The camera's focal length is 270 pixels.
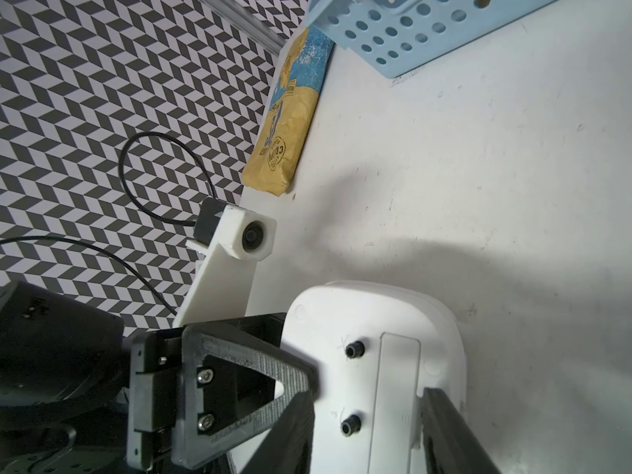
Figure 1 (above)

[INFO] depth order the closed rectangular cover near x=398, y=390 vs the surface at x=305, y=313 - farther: the surface at x=305, y=313
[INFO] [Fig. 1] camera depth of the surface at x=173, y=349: 6.2 in
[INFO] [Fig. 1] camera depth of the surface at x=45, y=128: 20.2 in
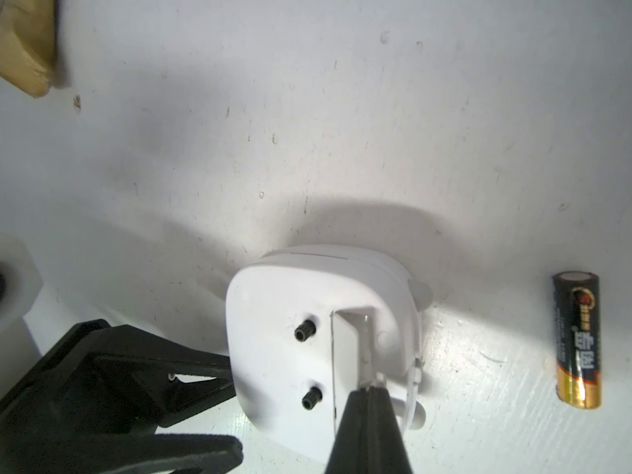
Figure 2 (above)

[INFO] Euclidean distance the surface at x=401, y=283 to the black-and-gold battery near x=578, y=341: 2.7 in
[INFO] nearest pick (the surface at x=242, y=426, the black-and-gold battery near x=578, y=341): the black-and-gold battery near x=578, y=341
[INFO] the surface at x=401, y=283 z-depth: 4.3 in
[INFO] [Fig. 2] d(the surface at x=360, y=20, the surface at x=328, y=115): 1.5 in
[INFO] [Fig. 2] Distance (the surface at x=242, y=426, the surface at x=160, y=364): 3.6 in
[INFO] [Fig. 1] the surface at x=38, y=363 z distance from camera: 5.9 in
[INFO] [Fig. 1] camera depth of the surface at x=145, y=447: 5.5 in
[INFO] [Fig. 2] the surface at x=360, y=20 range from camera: 4.6 in
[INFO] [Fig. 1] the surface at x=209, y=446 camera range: 5.2 in
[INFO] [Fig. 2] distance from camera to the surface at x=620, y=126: 3.1 in
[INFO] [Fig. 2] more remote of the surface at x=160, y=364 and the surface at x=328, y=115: the surface at x=160, y=364
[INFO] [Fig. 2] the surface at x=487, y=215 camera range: 4.1 in
